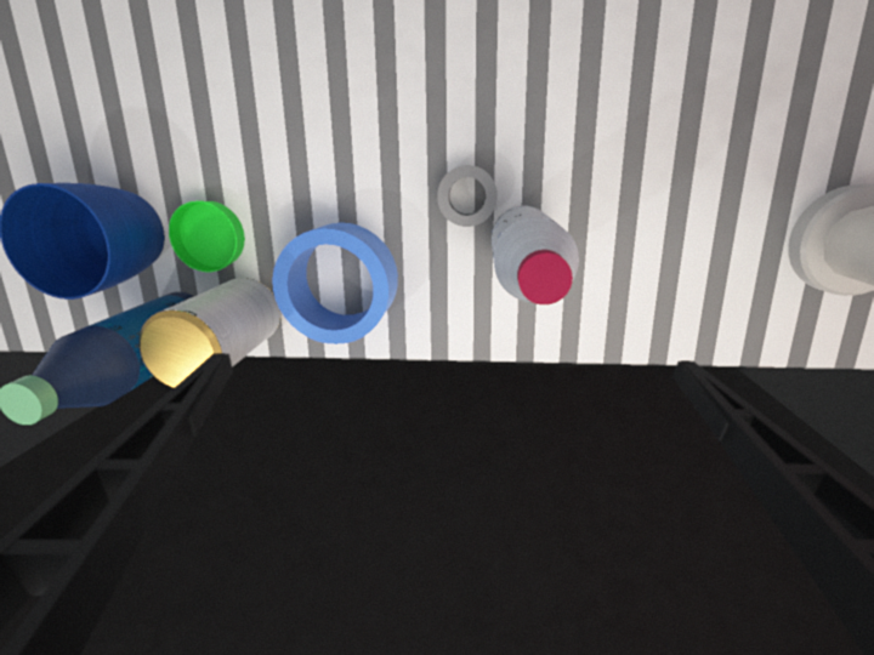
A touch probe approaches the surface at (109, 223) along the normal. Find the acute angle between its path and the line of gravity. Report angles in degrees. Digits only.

90

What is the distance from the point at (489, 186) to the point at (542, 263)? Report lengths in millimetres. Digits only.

163

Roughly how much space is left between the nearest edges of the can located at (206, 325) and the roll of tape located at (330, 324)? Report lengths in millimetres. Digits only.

21

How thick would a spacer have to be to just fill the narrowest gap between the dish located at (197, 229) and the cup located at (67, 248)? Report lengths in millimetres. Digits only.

12

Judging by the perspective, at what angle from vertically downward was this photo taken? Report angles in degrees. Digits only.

19

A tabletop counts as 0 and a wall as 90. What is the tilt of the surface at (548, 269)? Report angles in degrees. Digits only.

0

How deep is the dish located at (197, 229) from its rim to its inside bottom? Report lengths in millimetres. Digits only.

14

